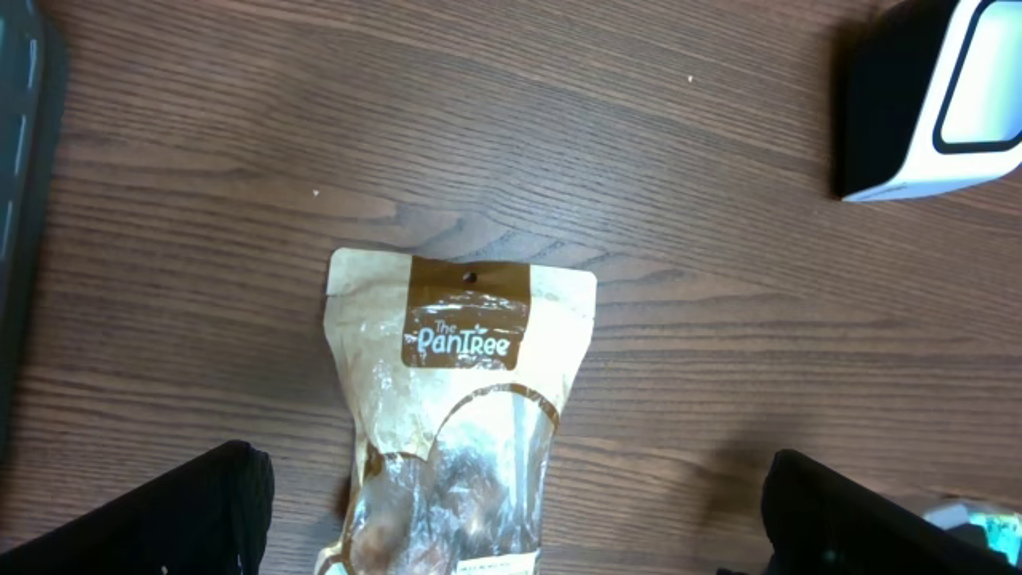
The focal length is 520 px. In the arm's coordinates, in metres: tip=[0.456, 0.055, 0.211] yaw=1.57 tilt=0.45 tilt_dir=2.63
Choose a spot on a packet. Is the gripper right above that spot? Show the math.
Packet: pixel (459, 336)
Where the gripper would land: (429, 327)
Error right in the image ~ 0.016 m
Error up in the image ~ -0.006 m
Image right, in the arm's axes = (cos(yaw), sin(yaw)) = (cos(1.57), sin(1.57)) = (0.001, 1.000)
Image up, in the arm's axes = (-sin(yaw), cos(yaw)) = (-1.000, 0.001)
Move = error right * image right + error up * image up = 0.016 * (0.001, 1.000) + (-0.006) * (-1.000, 0.001) = (0.006, 0.016) m
Target = tip + move = (0.456, 0.055) + (0.006, 0.016) = (0.462, 0.071) m
Length of the move = sqrt(0.006**2 + 0.016**2) = 0.017 m
Lined up (within 0.02 m)? 0.017 < 0.02, so yes
